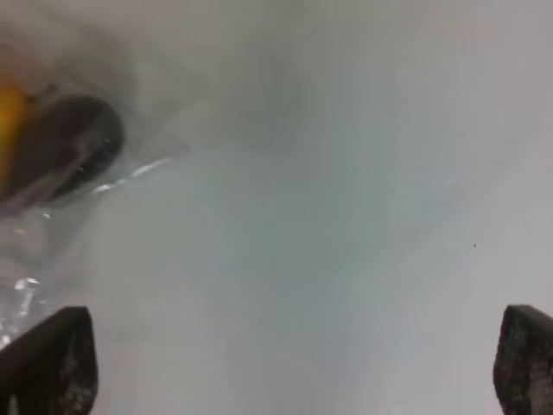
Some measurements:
More than 0.27 metres between the camera and the spot at pixel x=180, y=173? Return a boolean. Answer: True
What is the depth value of the spot at pixel x=441, y=107? Use a full sentence. Answer: The spot at pixel x=441, y=107 is at a depth of 0.304 metres.
Using depth, how far is the spot at pixel x=180, y=173 from the spot at pixel x=252, y=119? Use a full sentence. Answer: A straight line from the spot at pixel x=180, y=173 to the spot at pixel x=252, y=119 would be 0.059 metres long.
Need depth of the spot at pixel x=79, y=112 from the camera. Use a full sentence. Answer: The spot at pixel x=79, y=112 lies at roughly 0.326 metres from the camera.
How far does the spot at pixel x=79, y=112 sit from the spot at pixel x=441, y=107? Use a full sentence. Answer: The distance from the spot at pixel x=441, y=107 to the spot at pixel x=79, y=112 is 0.219 metres.
The spot at pixel x=430, y=90 is how far from the camera? Use a full sentence. Answer: The spot at pixel x=430, y=90 lies at roughly 0.303 metres from the camera.
Compute the depth of the spot at pixel x=416, y=384 in camera coordinates. Answer in a sentence. Answer: The distance from the camera to the spot at pixel x=416, y=384 comes out to 0.331 metres.
Measure how far the spot at pixel x=416, y=384 and the spot at pixel x=405, y=278 are from each other. Use a full sentence. Answer: Taking depth into account, the spot at pixel x=416, y=384 and the spot at pixel x=405, y=278 are 0.068 metres apart.
